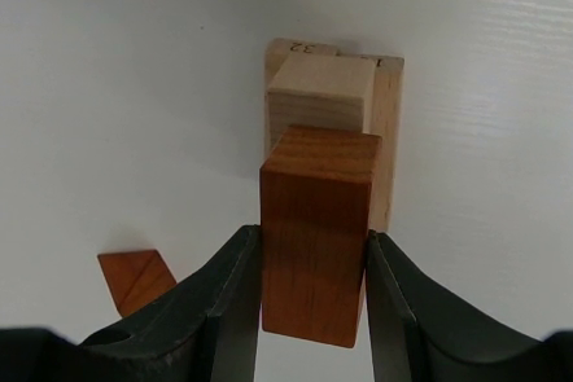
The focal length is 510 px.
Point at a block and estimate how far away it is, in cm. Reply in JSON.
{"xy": [318, 174], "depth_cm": 12.6}
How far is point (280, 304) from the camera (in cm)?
14.7
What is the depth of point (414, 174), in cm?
21.3
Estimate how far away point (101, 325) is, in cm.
32.7
